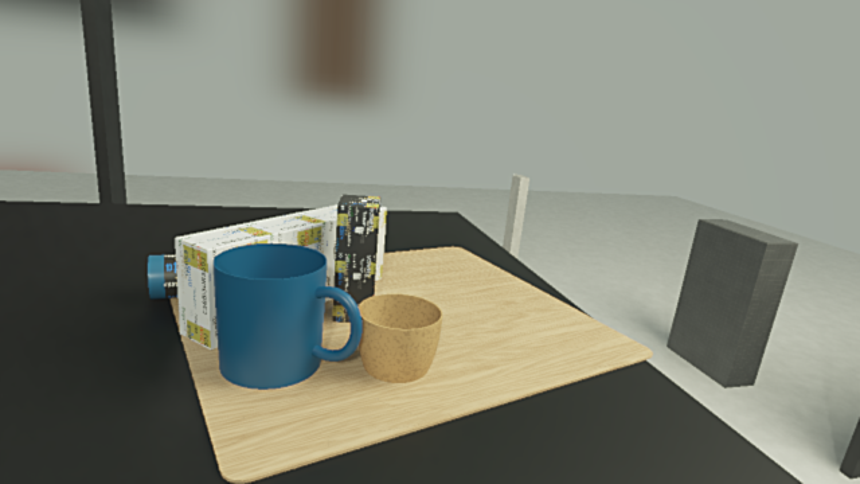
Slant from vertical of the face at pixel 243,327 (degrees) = 2 deg
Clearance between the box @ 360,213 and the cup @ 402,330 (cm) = 4.8 cm
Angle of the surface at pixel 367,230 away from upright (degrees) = 0 deg
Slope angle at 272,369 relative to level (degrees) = 88 deg
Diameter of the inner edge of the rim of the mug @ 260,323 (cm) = 9.1 cm
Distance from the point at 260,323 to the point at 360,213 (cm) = 16.1 cm
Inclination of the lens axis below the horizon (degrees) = 17 deg
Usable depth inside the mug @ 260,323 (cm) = 9.5 cm
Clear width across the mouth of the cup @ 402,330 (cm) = 7.4 cm
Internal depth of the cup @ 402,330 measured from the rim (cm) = 5.3 cm
